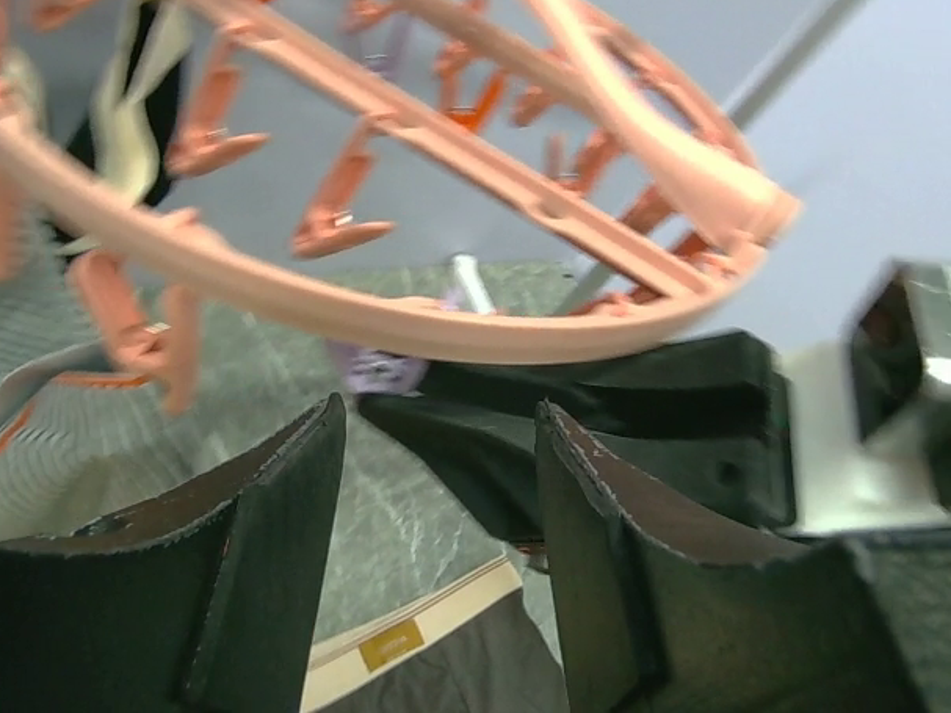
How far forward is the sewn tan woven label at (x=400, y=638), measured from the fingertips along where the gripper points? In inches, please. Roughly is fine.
2 inches forward.
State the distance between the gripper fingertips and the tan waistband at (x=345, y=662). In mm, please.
422 millimeters from the fingertips.
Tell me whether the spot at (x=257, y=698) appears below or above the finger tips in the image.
The spot at (x=257, y=698) appears below the finger tips in the image.
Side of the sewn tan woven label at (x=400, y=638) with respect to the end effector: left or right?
Left, judging by the image.
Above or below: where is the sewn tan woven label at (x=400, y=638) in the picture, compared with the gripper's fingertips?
In the picture, the sewn tan woven label at (x=400, y=638) is below the gripper's fingertips.
